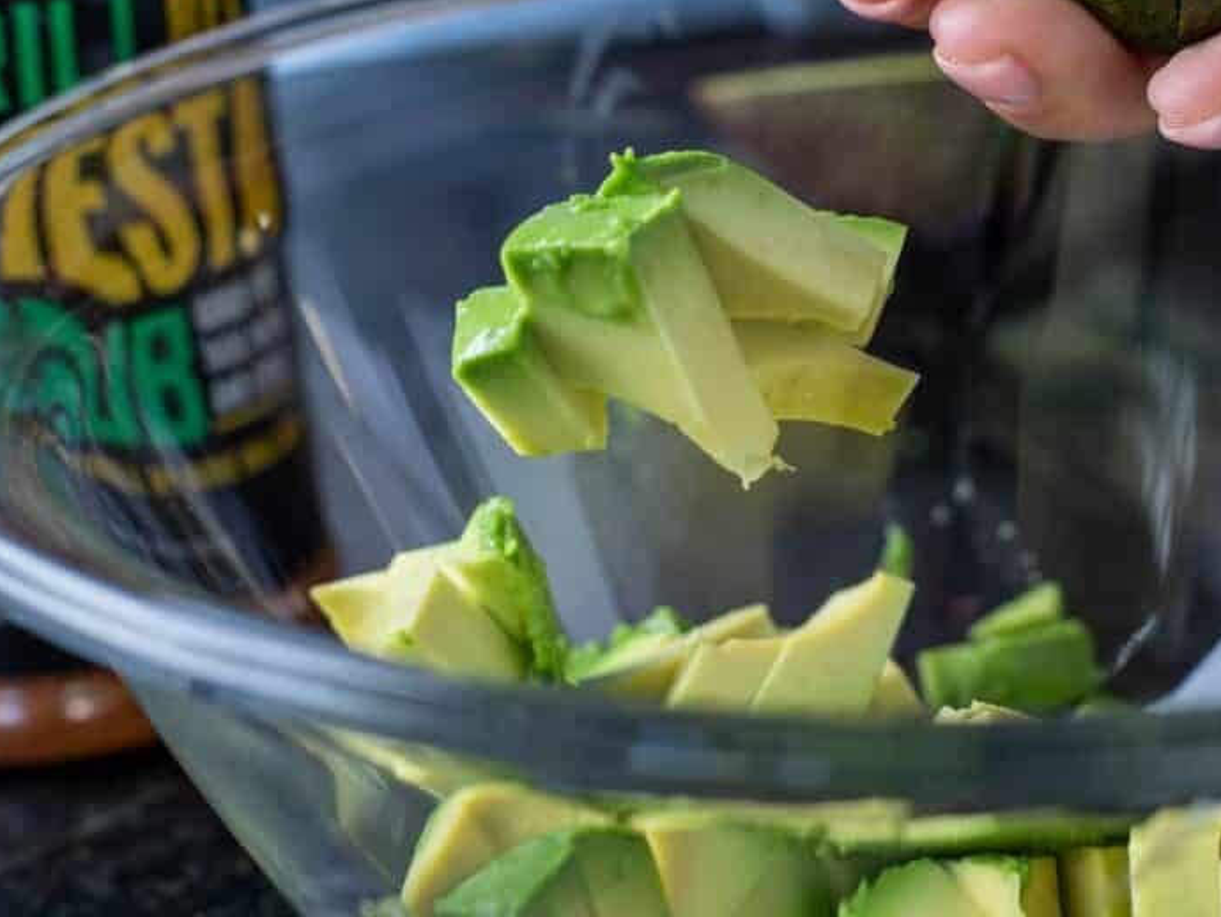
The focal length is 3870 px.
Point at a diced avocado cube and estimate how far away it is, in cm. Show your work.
Location: (641, 317)
Opposite edges: (551, 206), (767, 470)
Size in the image = √((767 − 551)² + (470 − 206)²) = 341 px
Real size ≈ 3.7 cm
Depth = focal length × real size ÷ size in the image = 3870 × 3.7 ÷ 341 = 42.0 cm
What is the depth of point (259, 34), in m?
0.501
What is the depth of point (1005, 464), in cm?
52.3
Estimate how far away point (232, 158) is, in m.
0.499
